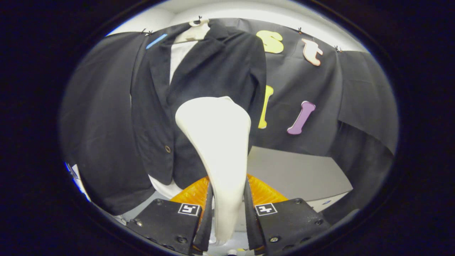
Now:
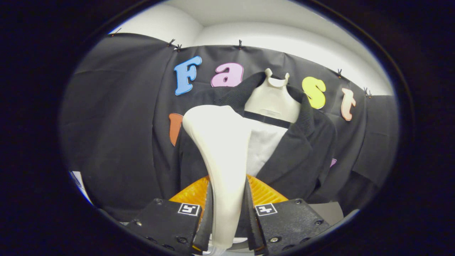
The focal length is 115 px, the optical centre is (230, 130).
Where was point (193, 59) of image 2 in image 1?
[161, 37]
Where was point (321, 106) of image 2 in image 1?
[279, 51]
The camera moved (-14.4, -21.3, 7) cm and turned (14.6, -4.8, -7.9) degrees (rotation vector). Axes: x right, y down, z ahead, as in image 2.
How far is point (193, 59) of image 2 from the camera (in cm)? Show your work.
Same point in image 1: (161, 37)
Lens distortion: too large to triangulate
Estimated depth ~ 64.4 cm
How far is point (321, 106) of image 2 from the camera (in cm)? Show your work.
Same point in image 1: (279, 51)
Lens distortion: too large to triangulate
Estimated depth ~ 53.3 cm
